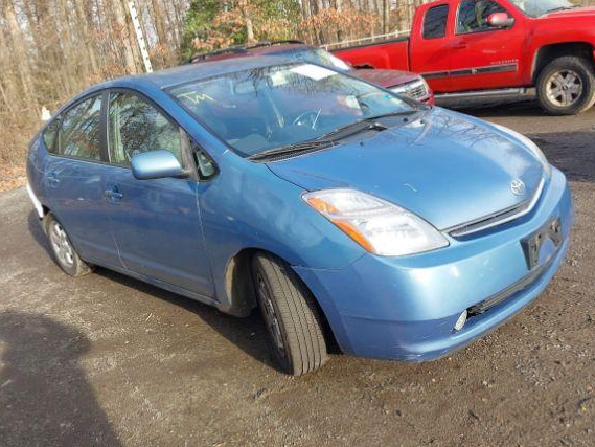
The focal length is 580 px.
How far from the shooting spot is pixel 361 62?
1015 cm

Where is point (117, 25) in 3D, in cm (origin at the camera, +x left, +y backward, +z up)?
(539, -1740, 591)

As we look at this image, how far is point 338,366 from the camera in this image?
3.12m

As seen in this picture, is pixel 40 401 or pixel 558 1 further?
pixel 558 1

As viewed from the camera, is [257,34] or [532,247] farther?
[257,34]

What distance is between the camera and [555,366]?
9.23 ft

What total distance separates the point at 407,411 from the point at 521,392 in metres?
0.53

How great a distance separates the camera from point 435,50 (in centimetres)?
930

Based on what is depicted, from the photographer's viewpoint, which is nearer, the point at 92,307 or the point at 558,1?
the point at 92,307

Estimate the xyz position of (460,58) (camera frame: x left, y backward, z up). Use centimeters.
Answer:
(-251, -900, 254)

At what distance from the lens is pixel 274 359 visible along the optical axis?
3.20m

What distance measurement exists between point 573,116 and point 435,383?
260 inches

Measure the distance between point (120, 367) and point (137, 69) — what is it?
19.4 meters

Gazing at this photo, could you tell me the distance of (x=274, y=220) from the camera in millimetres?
2763

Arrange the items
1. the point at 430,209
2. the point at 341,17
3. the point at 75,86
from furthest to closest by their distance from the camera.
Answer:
the point at 75,86, the point at 341,17, the point at 430,209

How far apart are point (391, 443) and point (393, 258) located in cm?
80

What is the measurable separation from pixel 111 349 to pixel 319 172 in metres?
1.97

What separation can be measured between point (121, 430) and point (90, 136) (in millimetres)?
2302

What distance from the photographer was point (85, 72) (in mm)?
23170

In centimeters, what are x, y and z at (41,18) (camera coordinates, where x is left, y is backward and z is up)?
(1049, -2376, 839)

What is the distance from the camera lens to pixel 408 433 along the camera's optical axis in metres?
2.55

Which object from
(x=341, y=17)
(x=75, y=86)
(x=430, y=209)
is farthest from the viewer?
(x=75, y=86)

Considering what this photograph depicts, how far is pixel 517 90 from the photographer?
858 centimetres
